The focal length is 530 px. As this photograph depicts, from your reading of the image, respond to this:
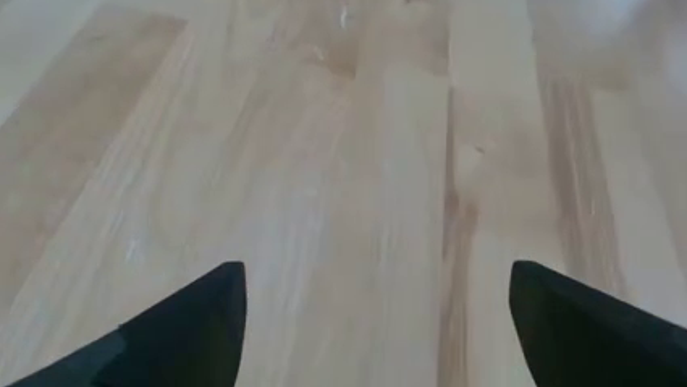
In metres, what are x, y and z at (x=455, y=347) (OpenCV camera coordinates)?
(0.037, 0.051, 0.174)

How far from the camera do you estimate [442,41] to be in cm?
28.7

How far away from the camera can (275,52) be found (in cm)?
26.6

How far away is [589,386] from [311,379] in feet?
0.324

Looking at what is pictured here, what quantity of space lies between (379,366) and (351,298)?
0.083 ft

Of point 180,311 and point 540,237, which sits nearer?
point 180,311

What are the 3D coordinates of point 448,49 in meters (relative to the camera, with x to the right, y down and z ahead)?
(0.056, -0.077, 0.283)

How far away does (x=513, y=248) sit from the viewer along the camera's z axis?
0.665ft

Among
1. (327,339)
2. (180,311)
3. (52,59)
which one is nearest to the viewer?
(180,311)

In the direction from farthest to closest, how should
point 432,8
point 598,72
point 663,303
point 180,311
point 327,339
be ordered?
point 432,8 → point 598,72 → point 663,303 → point 327,339 → point 180,311

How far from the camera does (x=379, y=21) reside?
0.293 meters

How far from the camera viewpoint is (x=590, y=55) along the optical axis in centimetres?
29.4

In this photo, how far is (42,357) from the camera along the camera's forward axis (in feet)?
0.517

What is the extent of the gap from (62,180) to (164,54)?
8.7 cm

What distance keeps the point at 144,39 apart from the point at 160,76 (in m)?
0.032

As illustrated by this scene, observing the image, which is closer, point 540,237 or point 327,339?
point 327,339

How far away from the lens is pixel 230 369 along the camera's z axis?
94mm

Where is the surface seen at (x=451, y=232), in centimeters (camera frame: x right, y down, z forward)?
(4.2, 1.5, 20.4)

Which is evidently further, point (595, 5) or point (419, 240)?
point (595, 5)

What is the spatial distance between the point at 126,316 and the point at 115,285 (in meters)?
0.013

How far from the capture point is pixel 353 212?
20.6 cm

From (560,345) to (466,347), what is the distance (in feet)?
0.295

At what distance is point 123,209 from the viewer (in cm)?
19.5
